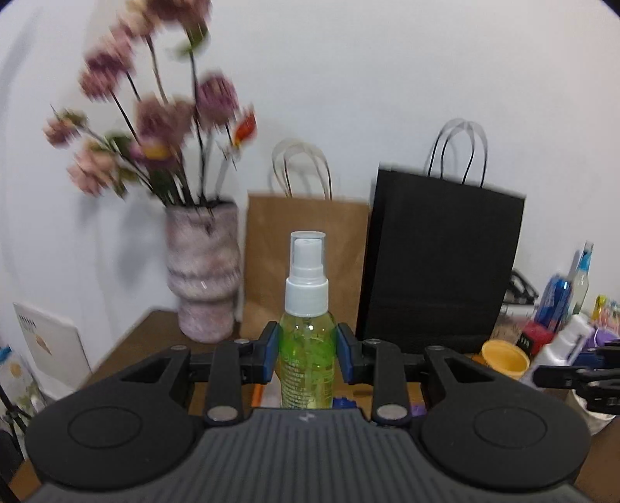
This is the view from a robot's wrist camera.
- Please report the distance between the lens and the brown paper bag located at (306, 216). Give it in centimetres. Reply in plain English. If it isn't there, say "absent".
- The distance from the camera to the brown paper bag located at (306, 216) is 47 cm.
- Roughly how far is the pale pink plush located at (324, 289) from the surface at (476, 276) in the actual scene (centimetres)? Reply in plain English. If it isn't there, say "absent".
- absent
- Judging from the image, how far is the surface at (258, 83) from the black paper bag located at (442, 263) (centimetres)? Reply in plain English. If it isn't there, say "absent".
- The straight-line distance between the surface at (258, 83) and the black paper bag located at (442, 263) is 44 cm.
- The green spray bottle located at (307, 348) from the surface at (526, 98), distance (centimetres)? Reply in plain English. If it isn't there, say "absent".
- The direct distance between the green spray bottle located at (307, 348) and the surface at (526, 98) works out to 66 cm.
